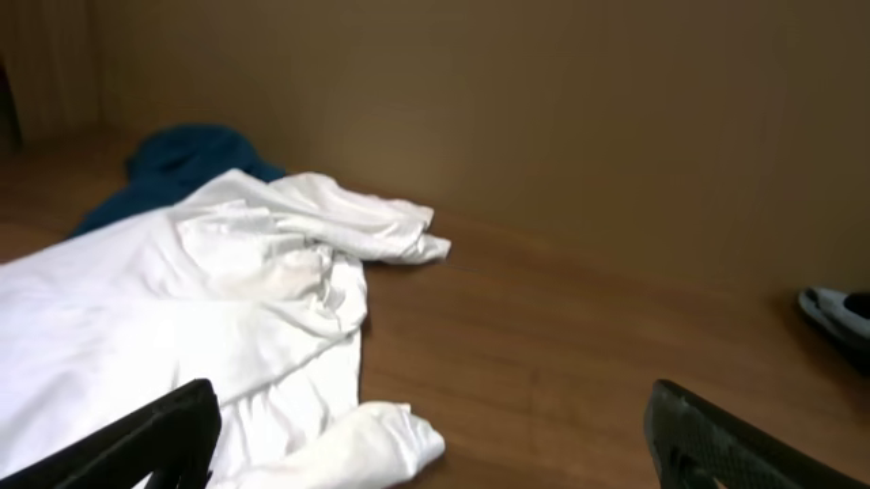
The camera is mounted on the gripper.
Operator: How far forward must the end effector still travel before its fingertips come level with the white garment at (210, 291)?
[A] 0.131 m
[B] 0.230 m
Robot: B
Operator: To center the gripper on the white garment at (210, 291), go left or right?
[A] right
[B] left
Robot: B
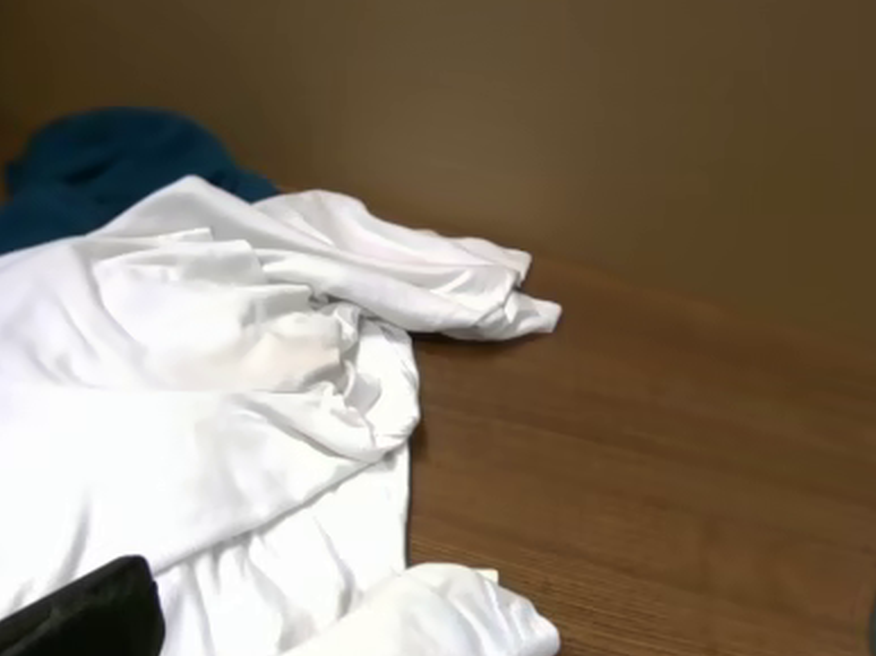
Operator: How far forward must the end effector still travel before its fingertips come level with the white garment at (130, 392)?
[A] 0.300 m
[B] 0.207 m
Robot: B
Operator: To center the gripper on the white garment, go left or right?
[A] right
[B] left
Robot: B
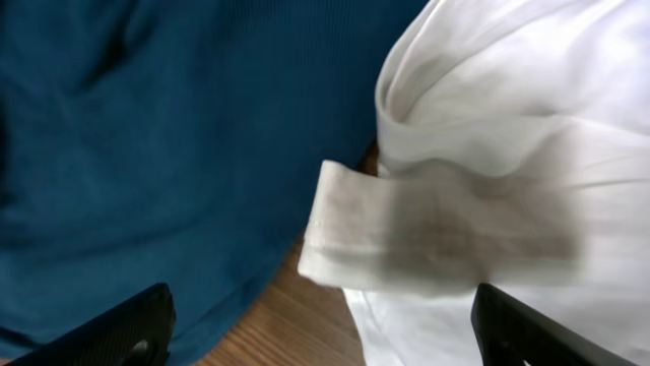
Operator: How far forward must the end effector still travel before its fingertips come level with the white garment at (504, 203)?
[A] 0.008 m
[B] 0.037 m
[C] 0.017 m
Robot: B
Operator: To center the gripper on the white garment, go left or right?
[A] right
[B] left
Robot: A
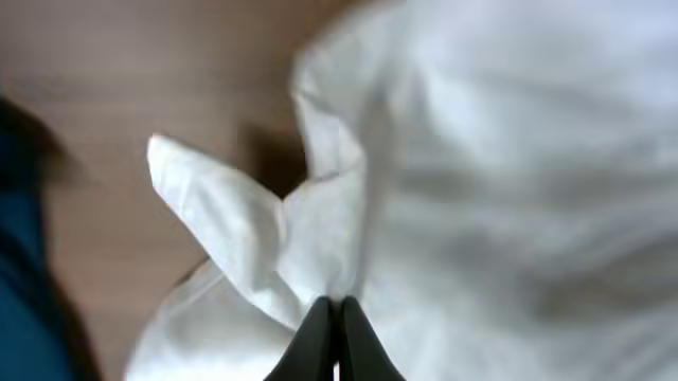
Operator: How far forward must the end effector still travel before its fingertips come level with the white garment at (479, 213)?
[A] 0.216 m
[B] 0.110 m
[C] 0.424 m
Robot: B
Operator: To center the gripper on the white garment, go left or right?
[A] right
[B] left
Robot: A
